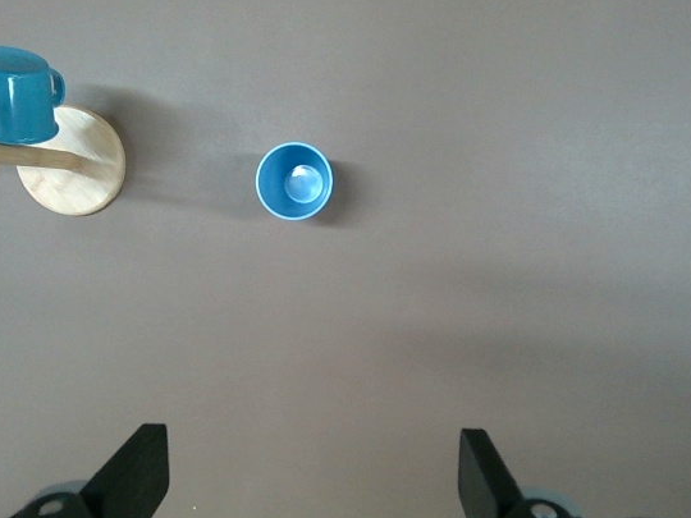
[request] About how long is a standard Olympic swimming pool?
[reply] 50 metres
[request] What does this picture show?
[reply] A plain greyish surface seen from above, with a blue cup standing on it, a blue mug hanging on a wooden stand at the left, and two black gripper fingers at the bottom.
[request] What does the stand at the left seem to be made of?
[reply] It seems to be made of light-coloured wood.
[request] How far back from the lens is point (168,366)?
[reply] 64.2 centimetres
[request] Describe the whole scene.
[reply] The view looks down on a mostly empty greyish surface. A blue cup sits upright in the upper part, and to its left a blue mug is on a wooden stand with a round base, partly cut off by the edge. Two black gripper fingers reach in from the bottom.
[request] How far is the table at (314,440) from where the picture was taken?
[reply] 65.3 centimetres
